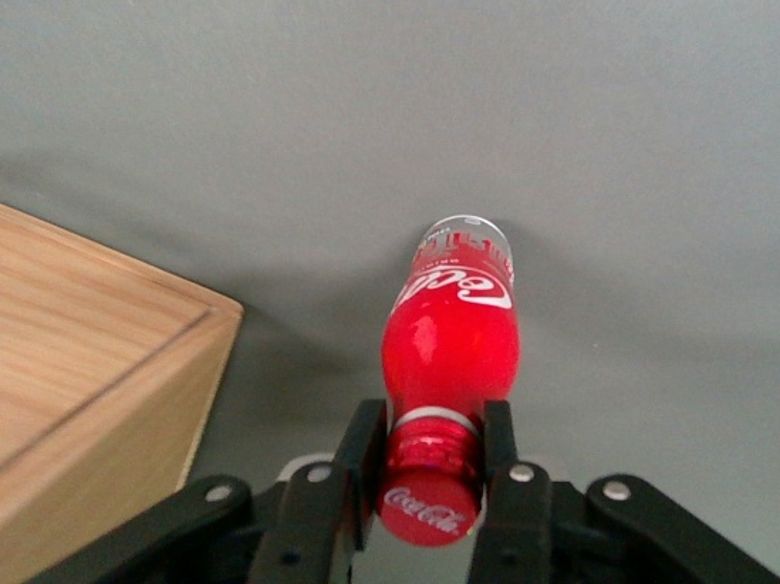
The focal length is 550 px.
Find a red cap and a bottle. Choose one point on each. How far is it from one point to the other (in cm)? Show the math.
Red cap: pixel (431, 492), depth ≈ 12.4 cm
Bottle: pixel (449, 343), depth ≈ 16.9 cm
Offset across the image ≈ 2.6 cm
Depth offset = 16.9 - 12.4 = 4.5 cm
Straight-line distance = sqrt(offset across the image^2 + depth offset^2) = sqrt(2.6^2 + 4.5^2) = 5.2 cm
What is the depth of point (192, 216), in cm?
32.8
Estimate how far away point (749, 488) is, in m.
0.374
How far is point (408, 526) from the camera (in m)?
0.127
